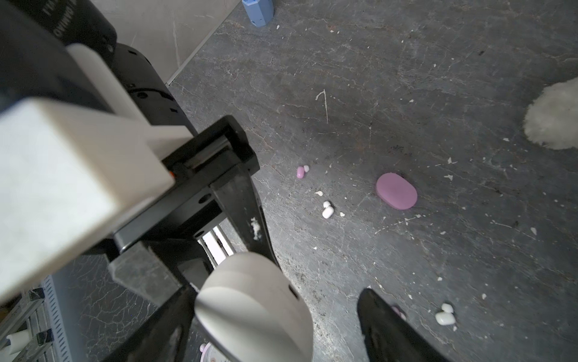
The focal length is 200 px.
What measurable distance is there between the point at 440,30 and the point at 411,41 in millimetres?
47

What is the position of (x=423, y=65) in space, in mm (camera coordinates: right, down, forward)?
(258, -190, 355)

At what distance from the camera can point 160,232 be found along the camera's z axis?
10.7 centimetres

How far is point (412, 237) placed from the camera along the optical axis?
312mm

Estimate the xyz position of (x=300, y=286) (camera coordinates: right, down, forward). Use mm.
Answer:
(40, 169, 349)

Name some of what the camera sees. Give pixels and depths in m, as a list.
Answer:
- shut pink case (396, 191): 0.309 m

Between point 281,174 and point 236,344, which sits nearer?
point 236,344

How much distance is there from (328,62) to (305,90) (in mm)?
70

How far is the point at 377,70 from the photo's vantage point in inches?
14.92

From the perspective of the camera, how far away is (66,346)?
0.478 m

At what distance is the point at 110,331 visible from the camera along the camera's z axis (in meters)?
0.449

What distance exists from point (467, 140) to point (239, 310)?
0.403 metres

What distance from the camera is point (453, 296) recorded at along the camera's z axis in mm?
284

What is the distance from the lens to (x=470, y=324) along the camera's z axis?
0.898 ft

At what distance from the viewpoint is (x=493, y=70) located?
320 mm

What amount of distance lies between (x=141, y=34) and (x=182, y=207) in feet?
2.039

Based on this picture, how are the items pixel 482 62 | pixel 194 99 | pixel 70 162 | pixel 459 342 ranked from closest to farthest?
pixel 70 162 → pixel 459 342 → pixel 482 62 → pixel 194 99

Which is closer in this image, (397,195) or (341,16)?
(397,195)
